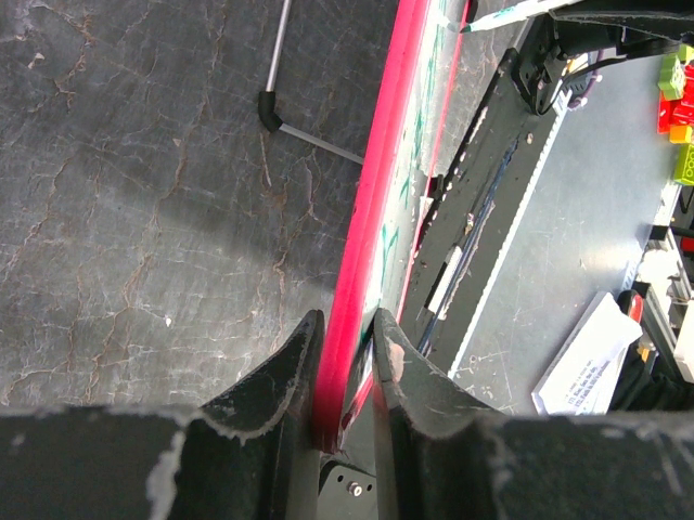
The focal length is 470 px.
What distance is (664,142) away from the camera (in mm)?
803

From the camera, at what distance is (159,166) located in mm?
270

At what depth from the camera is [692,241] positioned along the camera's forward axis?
3.39 m

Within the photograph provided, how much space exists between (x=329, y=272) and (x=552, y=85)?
355 millimetres

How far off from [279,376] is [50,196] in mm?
206

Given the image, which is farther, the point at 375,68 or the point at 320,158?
the point at 375,68

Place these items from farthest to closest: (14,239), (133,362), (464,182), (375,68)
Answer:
(464,182) → (375,68) → (133,362) → (14,239)

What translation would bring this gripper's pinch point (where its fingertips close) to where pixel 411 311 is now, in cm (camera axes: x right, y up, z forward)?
(5.9, -2.8, 27.8)

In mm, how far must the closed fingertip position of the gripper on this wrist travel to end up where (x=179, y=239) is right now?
170

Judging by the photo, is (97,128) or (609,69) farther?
(609,69)

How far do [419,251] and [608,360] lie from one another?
0.41m

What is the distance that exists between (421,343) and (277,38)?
11.16 inches

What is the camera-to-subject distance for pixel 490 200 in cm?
48.1

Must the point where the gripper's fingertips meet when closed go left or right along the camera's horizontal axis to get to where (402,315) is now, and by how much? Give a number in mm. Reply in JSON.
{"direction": "right", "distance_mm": 50}

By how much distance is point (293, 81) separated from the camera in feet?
1.04

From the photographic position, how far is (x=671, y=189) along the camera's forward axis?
33.72 inches

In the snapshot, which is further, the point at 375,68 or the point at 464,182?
the point at 464,182

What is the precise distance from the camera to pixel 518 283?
0.54m

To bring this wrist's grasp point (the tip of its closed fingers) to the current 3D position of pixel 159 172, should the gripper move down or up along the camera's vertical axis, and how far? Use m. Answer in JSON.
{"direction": "up", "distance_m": 0.069}

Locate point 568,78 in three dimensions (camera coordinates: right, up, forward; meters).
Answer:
(0.257, 0.211, 0.538)

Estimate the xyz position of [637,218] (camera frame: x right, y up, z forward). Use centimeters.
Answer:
(47.7, 6.9, 76.1)

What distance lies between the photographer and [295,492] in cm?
6.9

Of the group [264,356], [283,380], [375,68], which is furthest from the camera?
[375,68]

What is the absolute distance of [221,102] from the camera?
0.29m

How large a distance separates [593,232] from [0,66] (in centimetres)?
67.7

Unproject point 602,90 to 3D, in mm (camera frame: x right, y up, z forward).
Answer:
(342, 228, 621)

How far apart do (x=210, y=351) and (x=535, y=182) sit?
41.2cm
